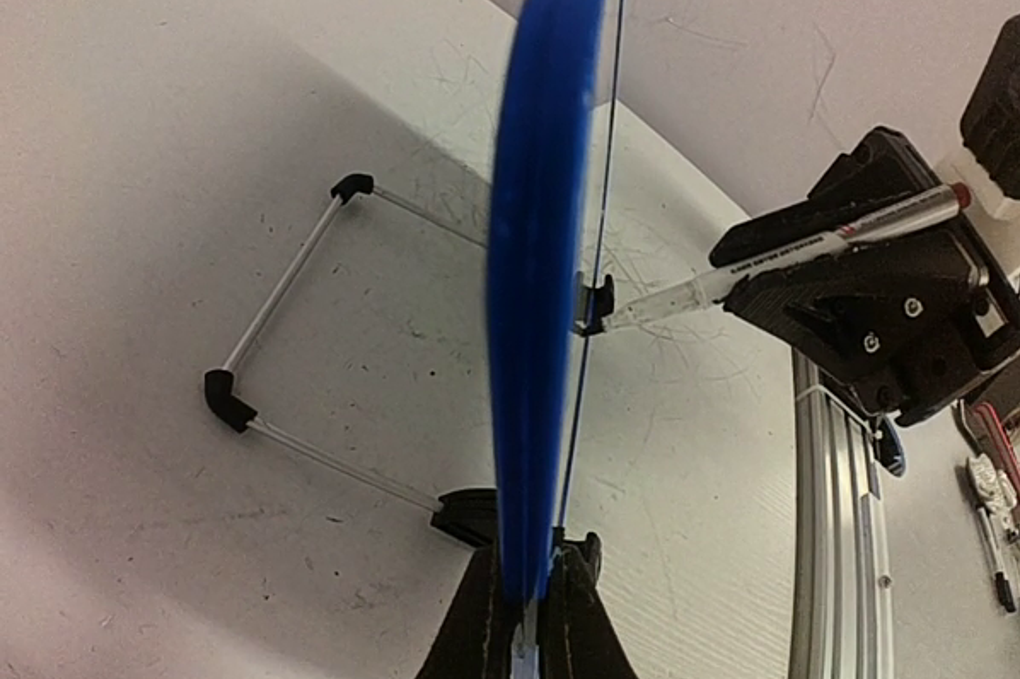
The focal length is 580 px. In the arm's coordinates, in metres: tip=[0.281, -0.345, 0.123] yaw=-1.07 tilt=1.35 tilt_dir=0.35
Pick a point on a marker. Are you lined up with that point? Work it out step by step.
Marker: pixel (923, 212)
Spot straight below the gripper: (342, 652)
Gap right in the image ≈ 0.093 m
Gap up in the image ≈ 0.089 m
Image right, in the arm's axes = (cos(yaw), sin(yaw)) = (cos(-1.07), sin(-1.07)) = (0.480, -0.877)
Image up, in the arm's axes = (-sin(yaw), cos(yaw)) = (0.877, 0.480)
Move = gap right × image right + gap up × image up = 0.093 × (0.480, -0.877) + 0.089 × (0.877, 0.480) = (0.123, -0.039) m
Goal = tip + move = (0.281, -0.345) + (0.123, -0.039) = (0.404, -0.384) m
Length of the move = √(0.123² + (-0.039)²) = 0.129 m
Lined up (within 0.02 m)? 0.129 ≥ 0.02, so no
